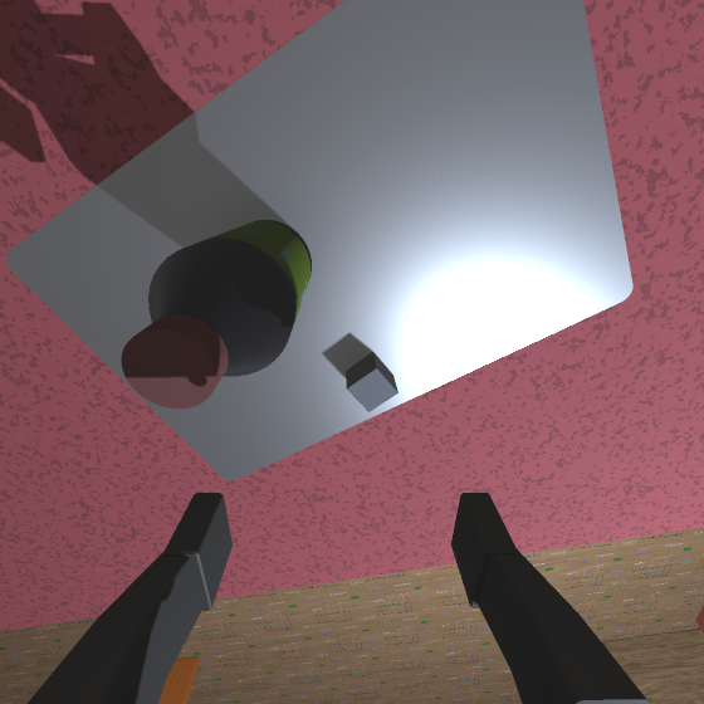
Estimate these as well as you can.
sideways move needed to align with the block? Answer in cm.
2.3 cm right

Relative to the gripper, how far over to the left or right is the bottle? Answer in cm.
4.5 cm left

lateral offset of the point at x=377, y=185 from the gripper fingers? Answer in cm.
2.5 cm right

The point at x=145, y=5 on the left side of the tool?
Yes

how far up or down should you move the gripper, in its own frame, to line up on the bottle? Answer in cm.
6.7 cm up

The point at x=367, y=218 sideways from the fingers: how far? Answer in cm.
1.9 cm right

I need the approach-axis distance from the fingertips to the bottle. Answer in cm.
4.1 cm

